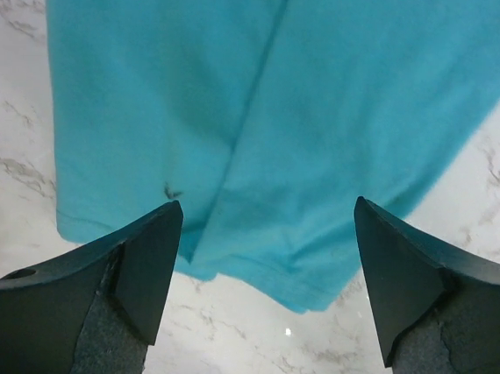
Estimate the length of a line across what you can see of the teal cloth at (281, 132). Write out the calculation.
Physical span ~ 23.1 cm
Endpoints: (55, 132), (471, 132)
Span in pixels = 471 - 55 = 416 px
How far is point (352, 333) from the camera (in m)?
0.282
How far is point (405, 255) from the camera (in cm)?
9.4
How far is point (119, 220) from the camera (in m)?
0.236
